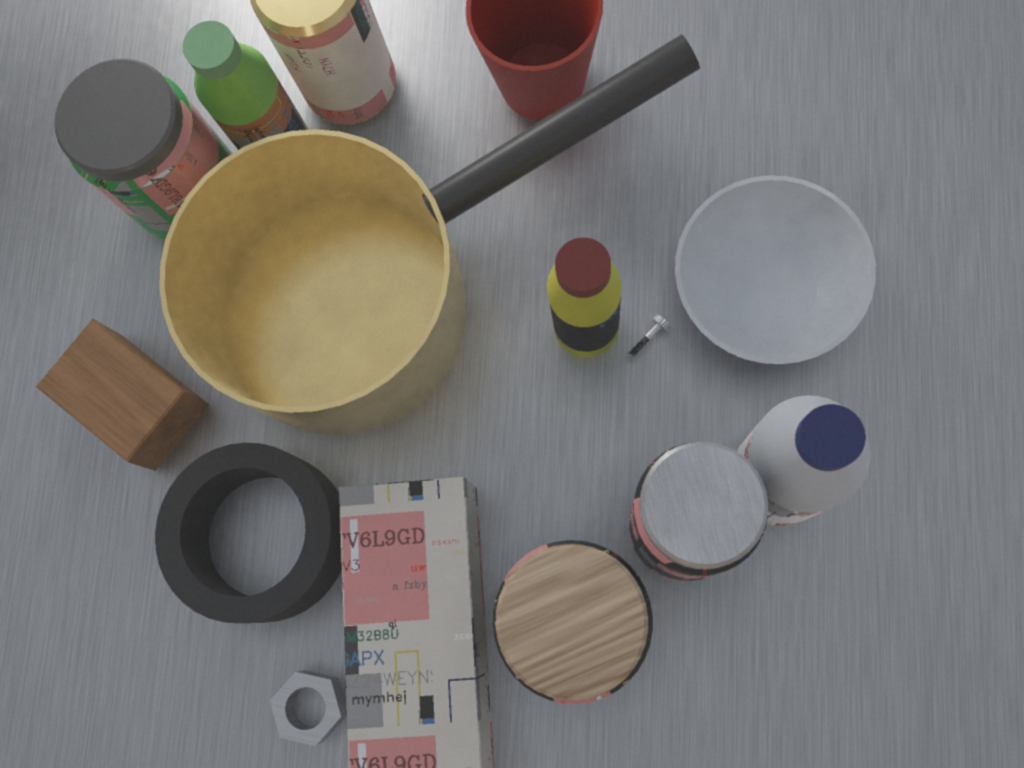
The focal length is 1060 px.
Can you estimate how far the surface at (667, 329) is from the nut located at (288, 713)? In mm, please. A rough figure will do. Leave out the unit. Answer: 331
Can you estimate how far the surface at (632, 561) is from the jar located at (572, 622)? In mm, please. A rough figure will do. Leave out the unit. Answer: 125
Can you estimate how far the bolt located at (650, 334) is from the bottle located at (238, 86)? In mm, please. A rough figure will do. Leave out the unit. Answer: 291
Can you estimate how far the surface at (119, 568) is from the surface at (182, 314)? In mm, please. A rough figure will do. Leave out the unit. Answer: 174
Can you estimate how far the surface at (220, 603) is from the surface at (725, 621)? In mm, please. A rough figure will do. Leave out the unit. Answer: 300
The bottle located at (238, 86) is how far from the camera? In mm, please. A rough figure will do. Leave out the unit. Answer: 624
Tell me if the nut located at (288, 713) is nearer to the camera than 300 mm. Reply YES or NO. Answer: NO
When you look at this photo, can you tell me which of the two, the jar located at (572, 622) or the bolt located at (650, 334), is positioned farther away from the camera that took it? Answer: bolt
